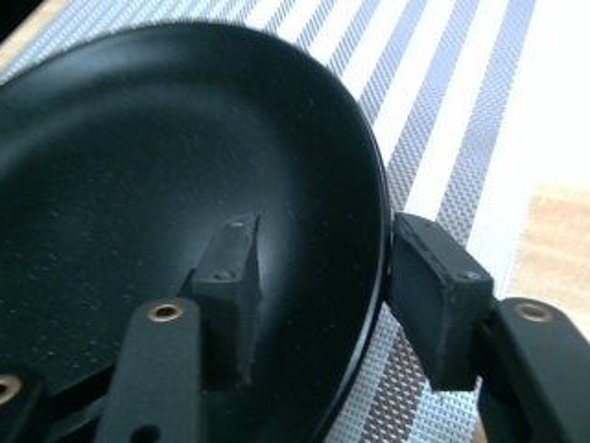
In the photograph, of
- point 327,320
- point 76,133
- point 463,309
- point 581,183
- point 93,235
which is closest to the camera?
point 463,309

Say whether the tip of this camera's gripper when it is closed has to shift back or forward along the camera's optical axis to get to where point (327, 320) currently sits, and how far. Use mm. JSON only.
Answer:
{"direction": "back", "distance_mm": 21}

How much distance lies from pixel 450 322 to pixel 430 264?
11 millimetres

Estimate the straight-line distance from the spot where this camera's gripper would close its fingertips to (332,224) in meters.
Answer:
0.009

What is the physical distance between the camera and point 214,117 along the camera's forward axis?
0.168 metres

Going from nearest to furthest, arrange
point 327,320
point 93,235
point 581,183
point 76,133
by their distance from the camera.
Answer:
point 327,320
point 581,183
point 93,235
point 76,133

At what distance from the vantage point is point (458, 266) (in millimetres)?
71

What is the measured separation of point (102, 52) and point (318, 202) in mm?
138

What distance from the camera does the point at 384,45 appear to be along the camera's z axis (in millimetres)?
185

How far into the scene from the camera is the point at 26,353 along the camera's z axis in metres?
0.128

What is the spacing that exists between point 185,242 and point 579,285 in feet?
0.410

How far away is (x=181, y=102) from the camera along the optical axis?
17.6 centimetres

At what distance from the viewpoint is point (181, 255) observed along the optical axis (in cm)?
13.8

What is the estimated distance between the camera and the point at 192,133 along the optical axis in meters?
0.170

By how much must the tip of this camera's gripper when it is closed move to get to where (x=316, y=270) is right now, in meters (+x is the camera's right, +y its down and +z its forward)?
(-0.003, 0.006, -0.011)

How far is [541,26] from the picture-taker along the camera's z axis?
170 millimetres

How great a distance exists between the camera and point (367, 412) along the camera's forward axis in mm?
112

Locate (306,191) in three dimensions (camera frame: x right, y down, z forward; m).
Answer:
(0.004, -0.009, 0.123)

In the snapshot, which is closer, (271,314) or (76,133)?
(271,314)

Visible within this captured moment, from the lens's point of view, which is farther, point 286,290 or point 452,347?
point 286,290

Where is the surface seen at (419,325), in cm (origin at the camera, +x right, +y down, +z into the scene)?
(2.4, 2.0, 7.7)

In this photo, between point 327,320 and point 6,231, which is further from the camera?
point 6,231

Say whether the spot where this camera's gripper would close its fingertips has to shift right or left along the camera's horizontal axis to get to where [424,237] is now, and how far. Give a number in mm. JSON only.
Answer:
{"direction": "right", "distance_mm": 19}

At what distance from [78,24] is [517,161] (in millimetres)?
270

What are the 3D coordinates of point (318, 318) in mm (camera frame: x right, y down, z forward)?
(5, 23, 94)

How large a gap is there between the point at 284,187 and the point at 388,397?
0.231ft

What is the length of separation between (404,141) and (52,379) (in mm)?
144
